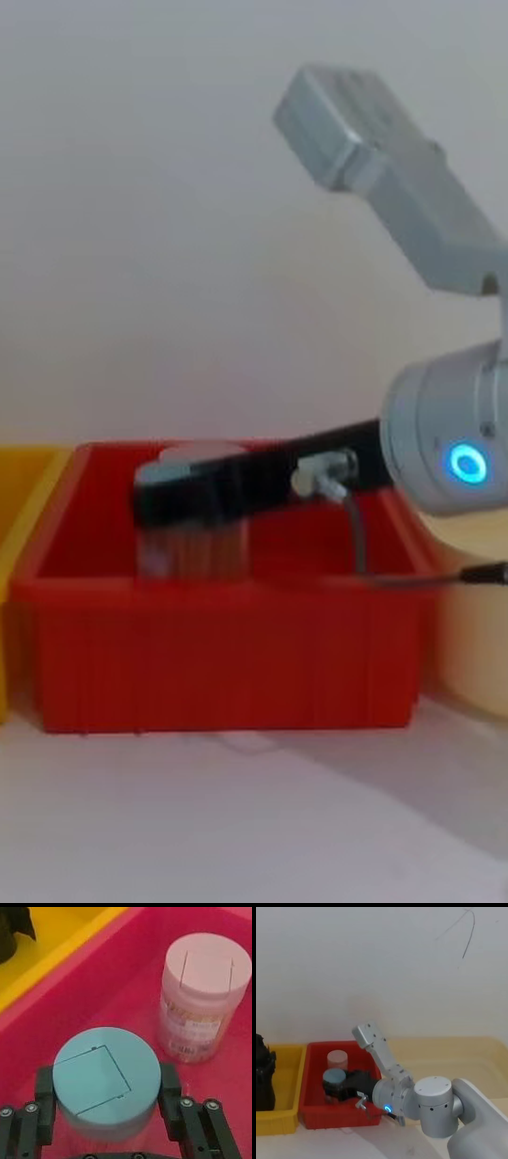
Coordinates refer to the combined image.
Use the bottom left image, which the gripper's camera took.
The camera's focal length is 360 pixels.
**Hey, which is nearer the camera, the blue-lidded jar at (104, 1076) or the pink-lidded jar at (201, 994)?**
The blue-lidded jar

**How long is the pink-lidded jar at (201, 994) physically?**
8.9 cm

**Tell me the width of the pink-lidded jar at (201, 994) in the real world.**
4.5 cm

